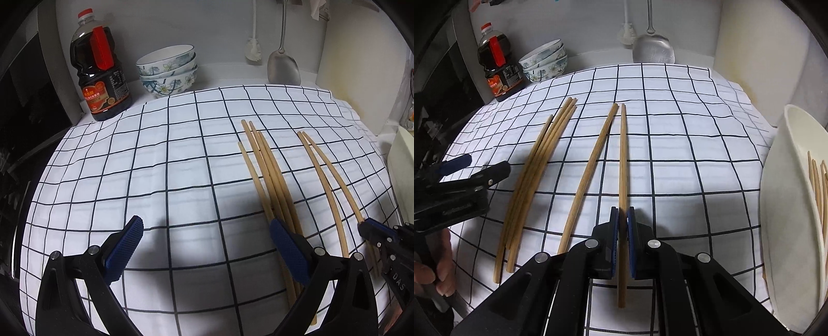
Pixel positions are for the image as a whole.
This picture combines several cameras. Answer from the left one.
- what's the real distance the outermost chopstick seen at (336, 176) to the brush seen at (254, 49)
- 33.9 centimeters
- Determine whether the metal spatula seen at (283, 67) is positioned at a distance of less than 10 centimeters from the camera. Yes or no?
- no
- Could you figure out which of the outermost chopstick seen at (336, 176) and the brush seen at (254, 49) is farther away?
- the brush
